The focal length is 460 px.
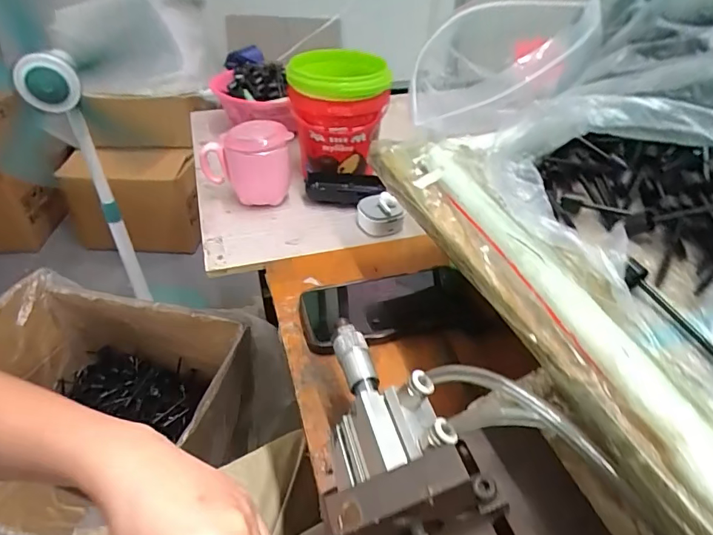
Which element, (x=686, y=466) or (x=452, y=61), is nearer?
(x=686, y=466)

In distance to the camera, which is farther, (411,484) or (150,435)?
(150,435)

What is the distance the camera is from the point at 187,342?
895mm

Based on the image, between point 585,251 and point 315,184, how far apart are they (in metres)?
0.417

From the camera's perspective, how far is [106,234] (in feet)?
5.494

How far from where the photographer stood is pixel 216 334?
84.3 cm

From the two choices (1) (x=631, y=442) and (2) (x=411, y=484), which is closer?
(1) (x=631, y=442)

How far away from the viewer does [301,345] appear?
422 millimetres

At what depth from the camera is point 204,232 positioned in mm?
560

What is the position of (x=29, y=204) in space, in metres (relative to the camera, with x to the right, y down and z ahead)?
(-1.197, -0.232, 1.667)

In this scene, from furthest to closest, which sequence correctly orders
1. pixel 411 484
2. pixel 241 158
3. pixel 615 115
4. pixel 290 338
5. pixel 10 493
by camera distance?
pixel 10 493 > pixel 241 158 > pixel 290 338 > pixel 615 115 > pixel 411 484

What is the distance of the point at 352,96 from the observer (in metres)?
0.561

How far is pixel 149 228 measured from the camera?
64.41 inches

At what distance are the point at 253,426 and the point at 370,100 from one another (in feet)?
1.843

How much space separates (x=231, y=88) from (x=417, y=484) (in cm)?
73.9

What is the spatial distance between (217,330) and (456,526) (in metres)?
0.663

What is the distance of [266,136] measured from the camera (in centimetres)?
55.4

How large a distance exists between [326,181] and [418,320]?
0.275 metres

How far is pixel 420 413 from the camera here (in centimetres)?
26.6

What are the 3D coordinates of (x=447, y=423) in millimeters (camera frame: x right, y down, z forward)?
(48, 82, 242)

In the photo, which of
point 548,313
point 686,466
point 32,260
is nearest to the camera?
point 686,466

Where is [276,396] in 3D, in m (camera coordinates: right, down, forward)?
(-0.138, 0.221, 0.781)

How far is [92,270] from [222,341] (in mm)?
1172
